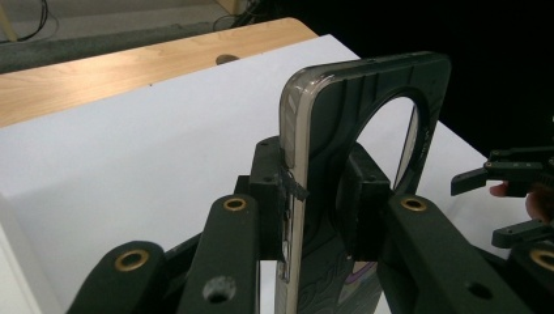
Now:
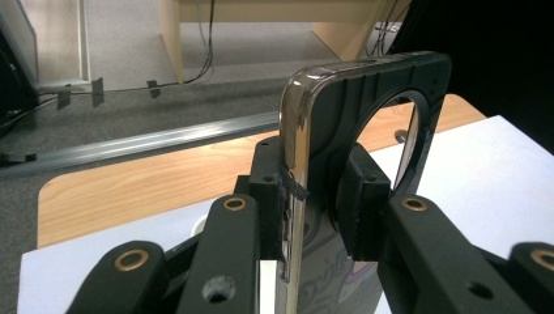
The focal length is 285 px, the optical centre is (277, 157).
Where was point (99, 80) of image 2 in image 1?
out of view
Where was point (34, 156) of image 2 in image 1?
out of view
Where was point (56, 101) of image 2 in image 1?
out of view
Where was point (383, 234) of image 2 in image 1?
on the gripper
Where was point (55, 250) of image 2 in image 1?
out of view
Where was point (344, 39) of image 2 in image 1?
out of view
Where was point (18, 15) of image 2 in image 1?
out of view
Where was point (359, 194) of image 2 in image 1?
on the gripper
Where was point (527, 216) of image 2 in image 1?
hidden
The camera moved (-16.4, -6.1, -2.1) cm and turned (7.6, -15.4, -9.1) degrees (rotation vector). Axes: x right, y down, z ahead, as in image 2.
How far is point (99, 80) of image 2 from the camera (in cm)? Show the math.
Match in image 1: out of view, so can't triangulate
Estimated depth ≈ 147.3 cm
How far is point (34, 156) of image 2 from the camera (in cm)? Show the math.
Match in image 1: out of view, so can't triangulate
Estimated depth ≈ 108.8 cm
